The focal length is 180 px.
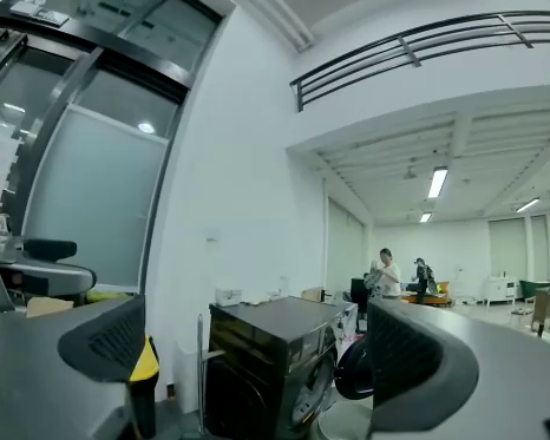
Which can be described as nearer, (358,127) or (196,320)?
(196,320)

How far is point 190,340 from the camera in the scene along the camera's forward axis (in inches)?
40.19

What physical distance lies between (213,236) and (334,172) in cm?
251.0

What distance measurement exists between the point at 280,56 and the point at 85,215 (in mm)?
3373

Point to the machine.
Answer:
[268,389]

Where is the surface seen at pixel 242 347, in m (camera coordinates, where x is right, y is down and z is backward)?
(-0.118, 0.518, -0.625)

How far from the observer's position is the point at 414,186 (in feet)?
10.458

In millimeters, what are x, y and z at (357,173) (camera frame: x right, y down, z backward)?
(1494, -819, -3075)

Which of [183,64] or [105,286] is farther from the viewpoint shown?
[183,64]

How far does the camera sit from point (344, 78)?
1892 mm

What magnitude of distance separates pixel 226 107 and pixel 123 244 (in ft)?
4.653

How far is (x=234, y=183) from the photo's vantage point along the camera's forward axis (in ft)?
4.703

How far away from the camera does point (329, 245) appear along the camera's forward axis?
3.210m

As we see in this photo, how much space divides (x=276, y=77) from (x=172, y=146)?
6.296ft

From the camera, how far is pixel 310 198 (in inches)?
99.23

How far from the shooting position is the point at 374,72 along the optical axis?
159.2 cm

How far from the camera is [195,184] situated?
3.777 ft

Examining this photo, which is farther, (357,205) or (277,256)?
(357,205)
